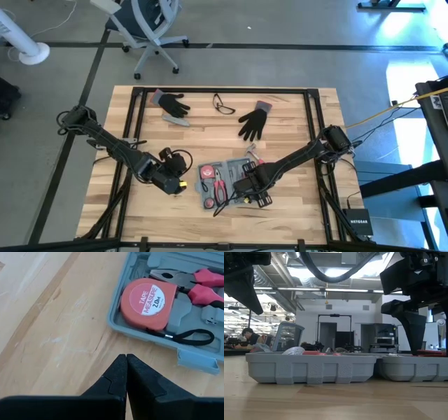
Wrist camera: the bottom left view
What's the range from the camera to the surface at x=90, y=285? 23.7 centimeters
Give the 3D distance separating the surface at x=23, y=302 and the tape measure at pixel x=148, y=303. 16.5 centimeters
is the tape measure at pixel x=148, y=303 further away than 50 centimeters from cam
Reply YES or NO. NO
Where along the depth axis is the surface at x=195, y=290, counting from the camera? 21.2 centimeters
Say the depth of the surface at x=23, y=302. 23.0 centimeters
